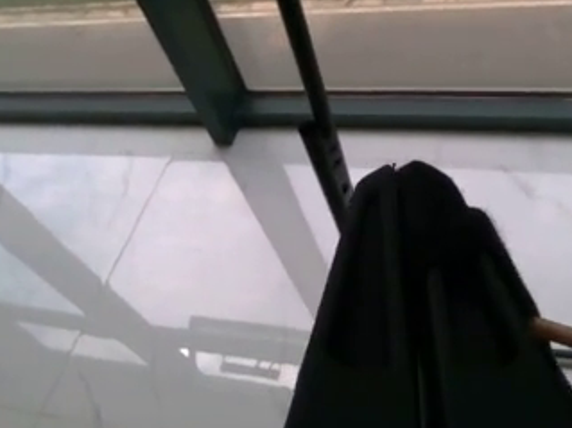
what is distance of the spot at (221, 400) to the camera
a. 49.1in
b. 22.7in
a. 49.1in
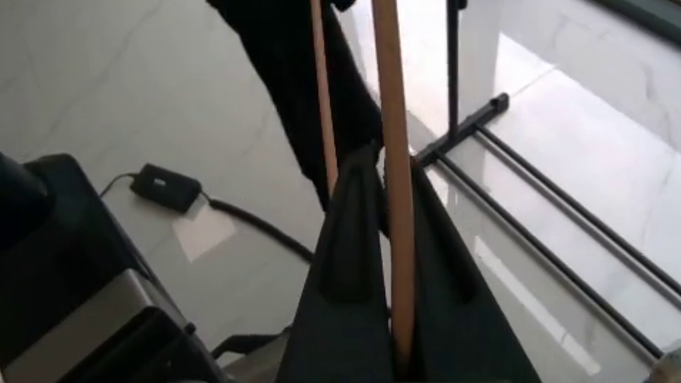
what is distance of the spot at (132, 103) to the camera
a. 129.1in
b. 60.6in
b. 60.6in
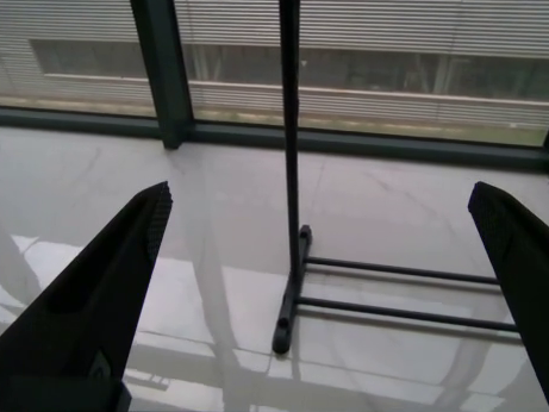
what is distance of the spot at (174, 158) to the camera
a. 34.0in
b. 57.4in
b. 57.4in
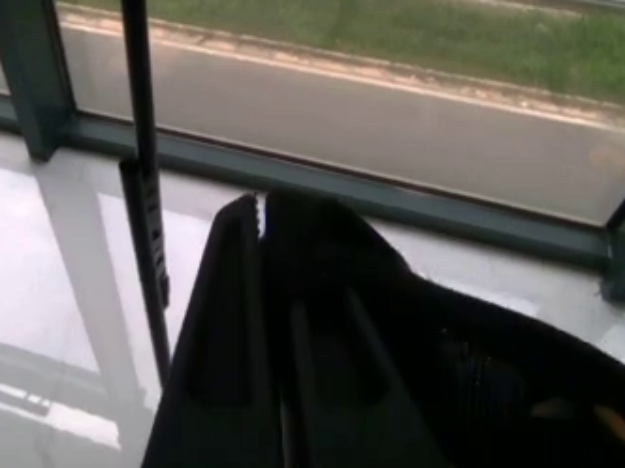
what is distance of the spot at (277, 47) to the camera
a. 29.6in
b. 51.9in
b. 51.9in
